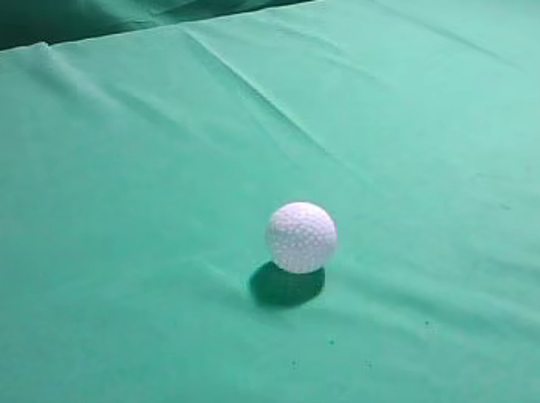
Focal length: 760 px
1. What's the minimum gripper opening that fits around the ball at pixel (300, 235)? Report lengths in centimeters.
3.8
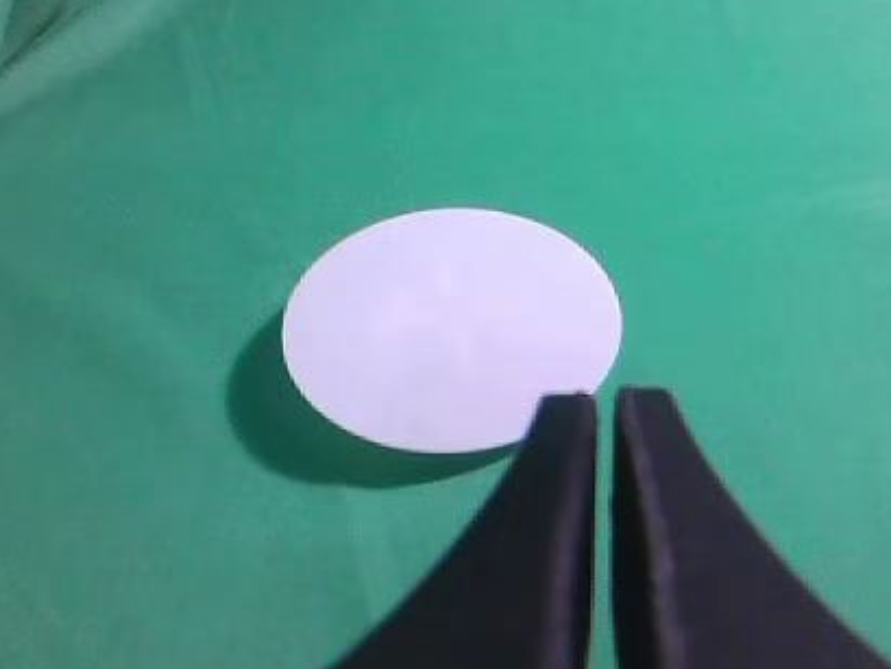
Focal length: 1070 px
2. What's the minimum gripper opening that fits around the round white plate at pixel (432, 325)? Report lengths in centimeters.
11.7
